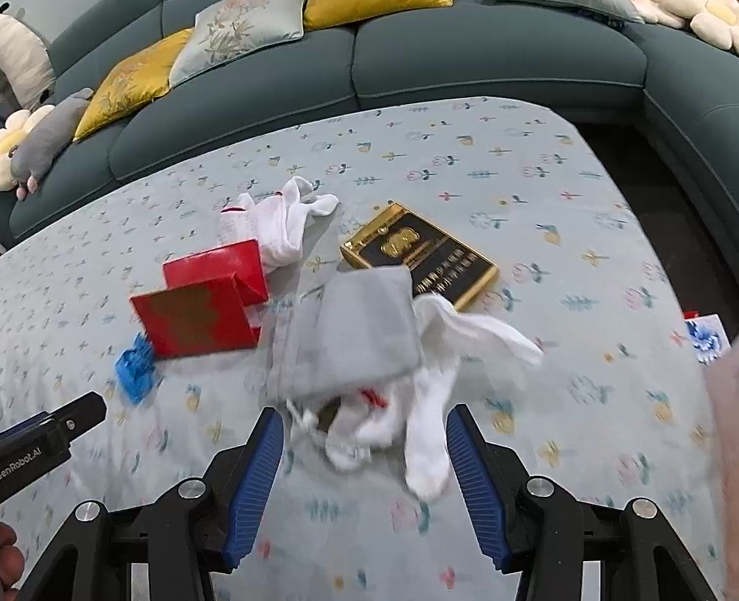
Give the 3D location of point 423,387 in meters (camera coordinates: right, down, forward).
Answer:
(0.026, 0.042, 0.175)

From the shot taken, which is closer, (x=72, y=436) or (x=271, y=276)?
(x=72, y=436)

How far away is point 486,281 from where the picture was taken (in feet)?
0.706

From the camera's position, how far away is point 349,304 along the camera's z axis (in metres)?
0.202

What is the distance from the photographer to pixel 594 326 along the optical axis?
194 mm

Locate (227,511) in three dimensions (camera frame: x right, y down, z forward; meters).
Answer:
(-0.031, 0.046, 0.069)

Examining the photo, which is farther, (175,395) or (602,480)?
(175,395)

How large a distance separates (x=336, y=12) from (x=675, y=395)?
1.076 m

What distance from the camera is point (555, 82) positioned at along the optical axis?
0.639 meters

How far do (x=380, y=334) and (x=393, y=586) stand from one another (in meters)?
0.127

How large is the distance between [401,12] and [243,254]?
2.919 ft

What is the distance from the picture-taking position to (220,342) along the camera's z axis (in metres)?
0.237

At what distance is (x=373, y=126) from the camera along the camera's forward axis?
1.202 feet

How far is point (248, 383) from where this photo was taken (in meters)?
0.225

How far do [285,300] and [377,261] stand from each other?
7.0cm

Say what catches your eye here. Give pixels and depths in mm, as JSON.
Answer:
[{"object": "gold-and-black box", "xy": [421, 257], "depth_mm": 234}, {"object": "grey pouch", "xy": [356, 335], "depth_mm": 187}, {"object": "open red box", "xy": [209, 302], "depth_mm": 219}, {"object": "teal sofa", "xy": [482, 58], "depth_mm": 635}]

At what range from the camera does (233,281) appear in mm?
213

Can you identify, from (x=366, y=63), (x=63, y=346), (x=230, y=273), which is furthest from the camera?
(x=366, y=63)
